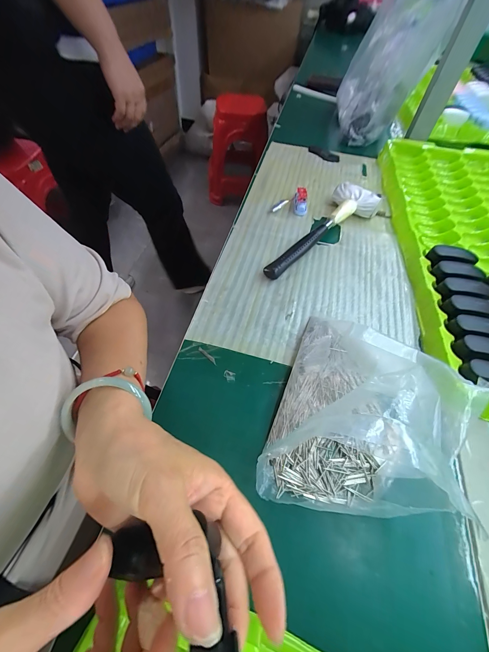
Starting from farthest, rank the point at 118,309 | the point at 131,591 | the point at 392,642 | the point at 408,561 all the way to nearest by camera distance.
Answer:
the point at 118,309
the point at 408,561
the point at 392,642
the point at 131,591

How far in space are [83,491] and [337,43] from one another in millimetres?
1548

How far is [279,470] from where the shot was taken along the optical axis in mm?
250

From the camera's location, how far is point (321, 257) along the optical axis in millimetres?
418

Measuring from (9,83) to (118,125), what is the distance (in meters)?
0.290

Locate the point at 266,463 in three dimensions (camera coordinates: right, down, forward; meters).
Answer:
(0.020, 0.126, 0.254)

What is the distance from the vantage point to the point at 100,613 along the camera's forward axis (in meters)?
0.163

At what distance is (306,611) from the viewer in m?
0.203

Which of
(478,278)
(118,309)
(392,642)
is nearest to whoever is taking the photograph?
(392,642)

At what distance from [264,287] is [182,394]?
0.580 feet

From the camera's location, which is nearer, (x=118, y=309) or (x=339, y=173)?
(x=118, y=309)

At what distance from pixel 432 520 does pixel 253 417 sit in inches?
6.72

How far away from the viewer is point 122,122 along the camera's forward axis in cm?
57.1

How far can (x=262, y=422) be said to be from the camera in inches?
10.98

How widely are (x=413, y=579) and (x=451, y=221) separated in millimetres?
468

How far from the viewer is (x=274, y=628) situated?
0.424ft

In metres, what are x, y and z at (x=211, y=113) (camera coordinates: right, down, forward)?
(-0.212, -1.365, 1.788)

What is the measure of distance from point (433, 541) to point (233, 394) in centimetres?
20.6

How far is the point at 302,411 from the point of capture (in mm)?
277

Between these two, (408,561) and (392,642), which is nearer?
(392,642)

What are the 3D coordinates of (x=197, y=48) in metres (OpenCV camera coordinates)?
(-0.288, -1.693, 1.692)

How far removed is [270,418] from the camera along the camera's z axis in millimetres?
281

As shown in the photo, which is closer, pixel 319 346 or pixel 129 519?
pixel 129 519
